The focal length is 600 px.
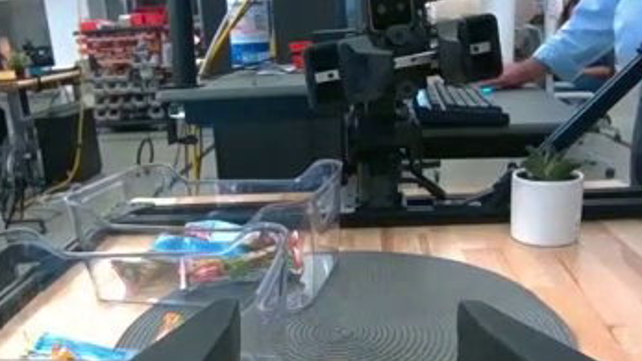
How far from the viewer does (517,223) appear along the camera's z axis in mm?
607

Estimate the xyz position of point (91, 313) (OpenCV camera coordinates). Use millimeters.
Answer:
(-185, 107, 469)

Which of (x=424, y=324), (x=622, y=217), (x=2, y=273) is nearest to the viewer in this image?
(x=424, y=324)

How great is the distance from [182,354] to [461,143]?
0.714 meters

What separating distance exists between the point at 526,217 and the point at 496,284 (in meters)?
0.148

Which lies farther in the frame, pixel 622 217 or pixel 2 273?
pixel 622 217

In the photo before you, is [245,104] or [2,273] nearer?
[2,273]

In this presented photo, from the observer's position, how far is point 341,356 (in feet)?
1.250

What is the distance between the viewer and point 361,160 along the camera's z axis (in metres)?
0.710

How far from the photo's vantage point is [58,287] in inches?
20.18

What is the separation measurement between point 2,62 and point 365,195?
144.58 inches

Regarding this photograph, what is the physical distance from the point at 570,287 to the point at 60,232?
0.504 metres

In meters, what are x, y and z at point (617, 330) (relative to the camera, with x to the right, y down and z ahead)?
(0.213, 0.108, 0.434)

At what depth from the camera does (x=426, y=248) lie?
58.9 centimetres

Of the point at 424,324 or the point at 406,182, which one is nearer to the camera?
the point at 424,324

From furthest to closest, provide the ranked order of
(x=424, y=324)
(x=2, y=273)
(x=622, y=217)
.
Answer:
1. (x=622, y=217)
2. (x=2, y=273)
3. (x=424, y=324)

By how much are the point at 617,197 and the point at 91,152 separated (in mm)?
3651

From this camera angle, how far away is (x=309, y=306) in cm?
44.4

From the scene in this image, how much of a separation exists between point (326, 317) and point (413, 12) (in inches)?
12.05

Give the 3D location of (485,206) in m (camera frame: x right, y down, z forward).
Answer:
(0.183, 0.030, 0.678)

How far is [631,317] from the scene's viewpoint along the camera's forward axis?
450 mm

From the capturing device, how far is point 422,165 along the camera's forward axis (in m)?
0.733

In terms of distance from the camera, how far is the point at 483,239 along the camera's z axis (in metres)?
0.604
